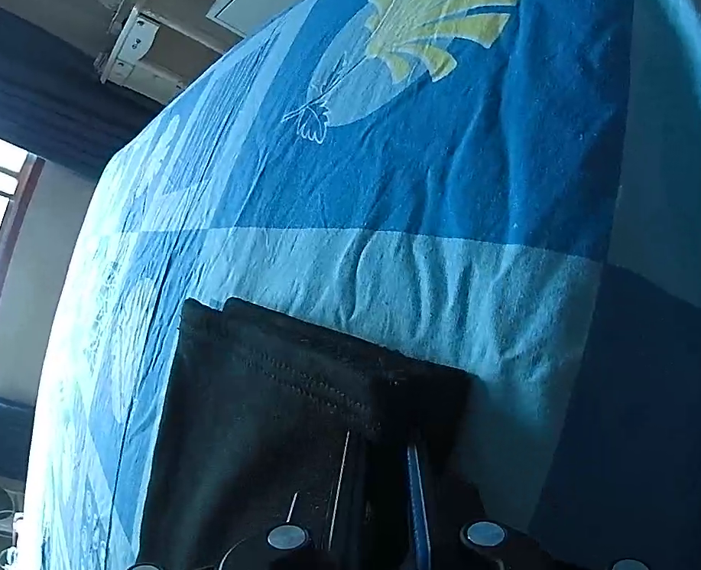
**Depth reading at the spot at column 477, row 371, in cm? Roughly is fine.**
13 cm

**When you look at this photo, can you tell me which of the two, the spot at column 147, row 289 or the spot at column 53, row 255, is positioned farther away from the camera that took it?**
the spot at column 53, row 255

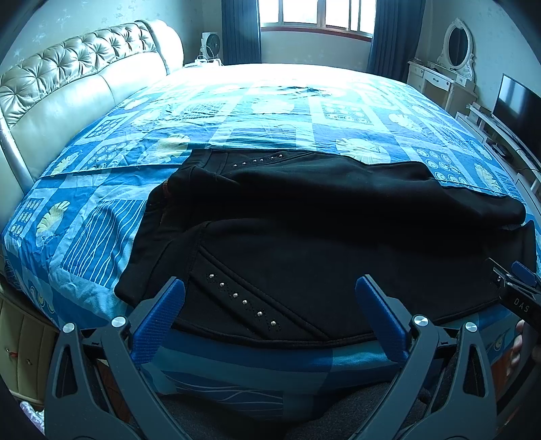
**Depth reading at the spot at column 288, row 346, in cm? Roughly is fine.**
15 cm

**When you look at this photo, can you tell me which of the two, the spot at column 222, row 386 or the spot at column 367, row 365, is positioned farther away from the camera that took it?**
the spot at column 222, row 386

